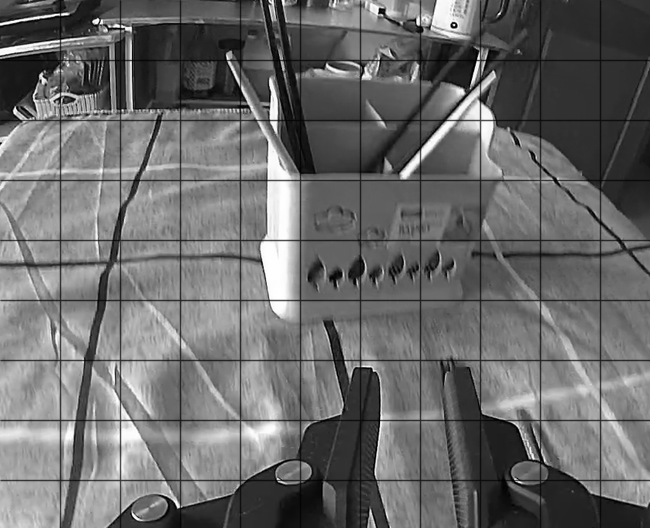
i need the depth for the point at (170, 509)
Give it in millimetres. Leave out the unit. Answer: 73
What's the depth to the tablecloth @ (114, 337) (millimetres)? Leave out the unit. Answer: 293
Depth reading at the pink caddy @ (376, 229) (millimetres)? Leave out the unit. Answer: 298
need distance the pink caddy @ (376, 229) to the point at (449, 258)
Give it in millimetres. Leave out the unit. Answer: 67
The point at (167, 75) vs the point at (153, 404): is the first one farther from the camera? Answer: Yes.
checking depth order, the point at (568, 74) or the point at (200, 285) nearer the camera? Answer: point at (200, 285)
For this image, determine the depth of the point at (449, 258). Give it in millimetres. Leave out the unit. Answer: 330
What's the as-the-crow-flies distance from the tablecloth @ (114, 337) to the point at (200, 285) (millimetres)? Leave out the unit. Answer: 75
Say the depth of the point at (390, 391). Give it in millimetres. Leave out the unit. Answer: 282
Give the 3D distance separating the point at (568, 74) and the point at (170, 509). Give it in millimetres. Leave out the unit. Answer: 1733
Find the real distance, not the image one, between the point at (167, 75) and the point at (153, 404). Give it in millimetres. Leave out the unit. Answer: 1438
